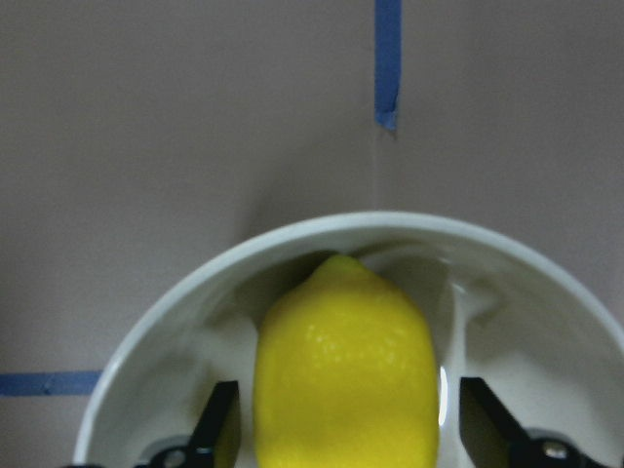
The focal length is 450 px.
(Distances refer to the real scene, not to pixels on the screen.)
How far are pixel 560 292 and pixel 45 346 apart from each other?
0.20 m

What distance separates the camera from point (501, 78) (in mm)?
169

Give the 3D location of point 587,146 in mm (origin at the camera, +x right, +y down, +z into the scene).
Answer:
(105, -34, 173)

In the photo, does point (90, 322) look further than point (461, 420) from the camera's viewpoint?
Yes

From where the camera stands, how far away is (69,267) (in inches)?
6.95

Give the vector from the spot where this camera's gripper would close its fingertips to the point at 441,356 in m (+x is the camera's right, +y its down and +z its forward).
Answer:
(0.039, -0.010, 0.020)

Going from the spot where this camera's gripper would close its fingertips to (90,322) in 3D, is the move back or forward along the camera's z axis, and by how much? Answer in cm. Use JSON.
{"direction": "forward", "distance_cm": 1.9}

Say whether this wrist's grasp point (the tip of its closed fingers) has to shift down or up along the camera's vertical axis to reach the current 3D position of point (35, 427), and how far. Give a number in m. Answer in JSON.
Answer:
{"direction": "down", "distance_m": 0.021}

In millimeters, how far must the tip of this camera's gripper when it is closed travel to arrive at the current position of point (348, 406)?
38

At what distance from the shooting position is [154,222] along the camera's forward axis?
17.5cm

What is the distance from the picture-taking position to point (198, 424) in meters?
0.12

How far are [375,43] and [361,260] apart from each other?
0.08 metres

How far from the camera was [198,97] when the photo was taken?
6.62 inches

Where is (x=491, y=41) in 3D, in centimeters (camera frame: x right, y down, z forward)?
(6.6, -7.2, 16.7)

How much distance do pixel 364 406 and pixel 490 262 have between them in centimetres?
8.2

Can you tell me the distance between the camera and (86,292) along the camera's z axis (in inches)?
7.01

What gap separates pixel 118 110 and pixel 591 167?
18.1cm

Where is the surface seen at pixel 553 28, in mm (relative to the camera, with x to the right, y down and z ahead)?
(89, -76, 166)

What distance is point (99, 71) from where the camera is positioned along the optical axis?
0.546ft

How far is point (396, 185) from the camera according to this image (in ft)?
0.57

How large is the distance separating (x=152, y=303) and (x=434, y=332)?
4.40 inches

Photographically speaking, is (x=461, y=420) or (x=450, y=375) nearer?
(x=461, y=420)

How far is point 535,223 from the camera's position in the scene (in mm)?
177

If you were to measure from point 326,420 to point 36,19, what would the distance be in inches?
6.72
